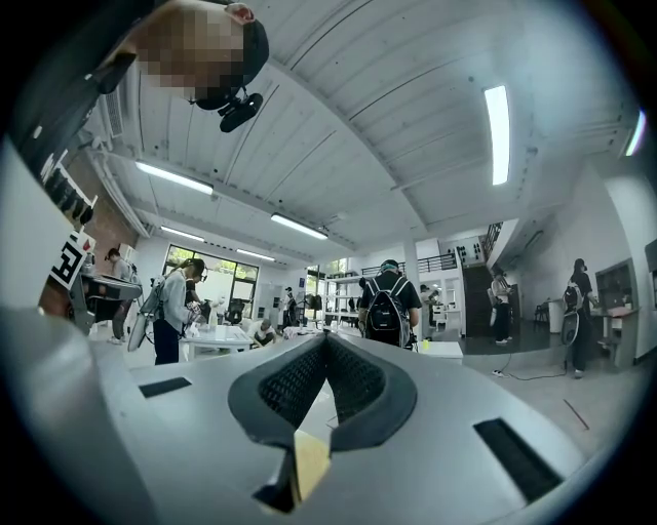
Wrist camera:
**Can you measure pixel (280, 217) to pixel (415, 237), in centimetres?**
distance from pixel (280, 217) to pixel (415, 237) is roughly 274.4 centimetres

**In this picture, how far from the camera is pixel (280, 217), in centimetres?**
The range from the camera to pixel (280, 217) is 243.1 centimetres.

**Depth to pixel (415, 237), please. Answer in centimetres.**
The camera sees pixel (415, 237) at a depth of 307.9 centimetres.

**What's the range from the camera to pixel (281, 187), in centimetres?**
The range from the camera to pixel (281, 187) is 224.8 centimetres.

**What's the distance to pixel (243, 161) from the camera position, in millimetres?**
Looking through the camera, pixel (243, 161) is about 1729 millimetres away.

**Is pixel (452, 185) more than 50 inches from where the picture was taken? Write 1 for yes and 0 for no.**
1

